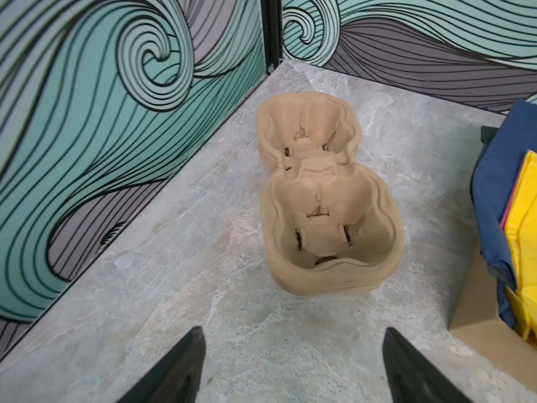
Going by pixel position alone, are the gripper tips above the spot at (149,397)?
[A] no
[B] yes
B
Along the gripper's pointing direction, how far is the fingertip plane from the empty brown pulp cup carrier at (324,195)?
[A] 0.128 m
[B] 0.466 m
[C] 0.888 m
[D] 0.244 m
A
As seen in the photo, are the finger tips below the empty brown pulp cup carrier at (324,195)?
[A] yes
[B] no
A
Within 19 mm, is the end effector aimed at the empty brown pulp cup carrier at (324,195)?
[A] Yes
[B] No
B
